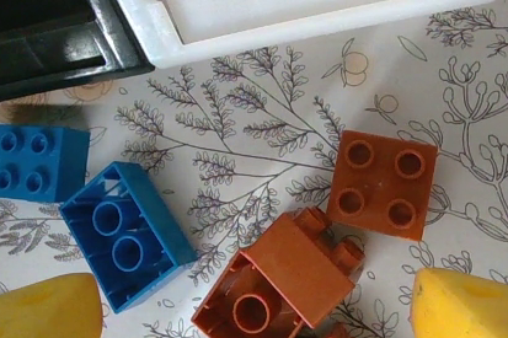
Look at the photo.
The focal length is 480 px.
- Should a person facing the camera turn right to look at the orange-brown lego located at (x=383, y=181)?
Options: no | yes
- no
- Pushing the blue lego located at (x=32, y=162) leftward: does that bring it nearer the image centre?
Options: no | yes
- no
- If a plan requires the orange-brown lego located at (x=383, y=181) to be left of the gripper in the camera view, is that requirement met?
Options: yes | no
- no
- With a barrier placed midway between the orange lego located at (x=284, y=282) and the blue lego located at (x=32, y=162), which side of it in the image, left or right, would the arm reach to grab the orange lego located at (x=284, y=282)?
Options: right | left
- right
